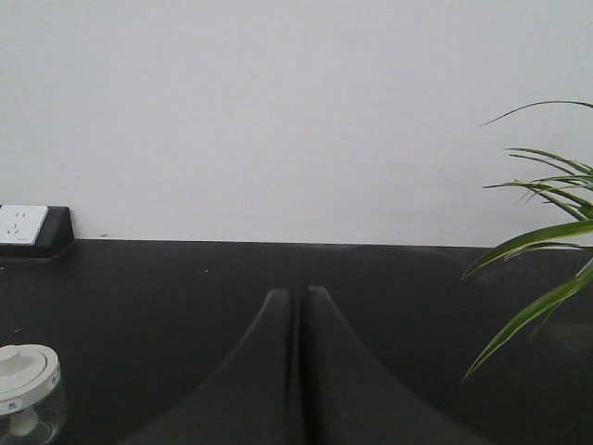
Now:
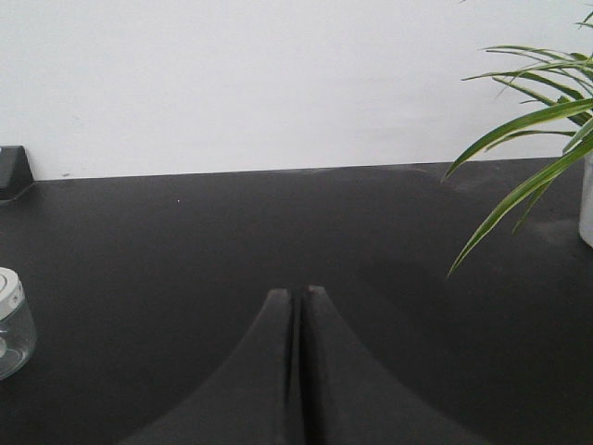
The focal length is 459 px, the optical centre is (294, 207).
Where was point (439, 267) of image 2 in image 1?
[455, 368]
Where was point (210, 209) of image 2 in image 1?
[236, 283]
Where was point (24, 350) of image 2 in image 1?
[54, 426]
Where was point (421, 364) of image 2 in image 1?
out of view
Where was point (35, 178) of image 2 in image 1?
[76, 236]
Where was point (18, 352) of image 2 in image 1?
[48, 427]
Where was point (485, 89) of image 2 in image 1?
[510, 181]
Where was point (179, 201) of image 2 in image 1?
[207, 272]
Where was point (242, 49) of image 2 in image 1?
[278, 132]
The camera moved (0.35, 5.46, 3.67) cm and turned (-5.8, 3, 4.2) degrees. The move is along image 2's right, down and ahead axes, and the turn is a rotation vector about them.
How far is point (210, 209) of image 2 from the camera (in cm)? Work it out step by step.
Match in image 1: (236, 283)
Lens distortion: small
Without the rotation = (236, 283) rotated by (5.8, -3, -4.2) degrees = (216, 241)
Shift in y = 241 − 209 = 32 px
Pixels from centre = 241 − 207 = 34 px
Depth = (focal length × move down − pixels from centre × move ahead) / shift = (459 × 5.46 − 34 × 3.67) / 32 = (2506.14 − 124.78) / 32 = 2381.36 / 32 = 74.4 cm
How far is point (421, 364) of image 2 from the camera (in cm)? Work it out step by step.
Match in image 1: out of view, so can't triangulate
Depth ≈ 43.1 cm
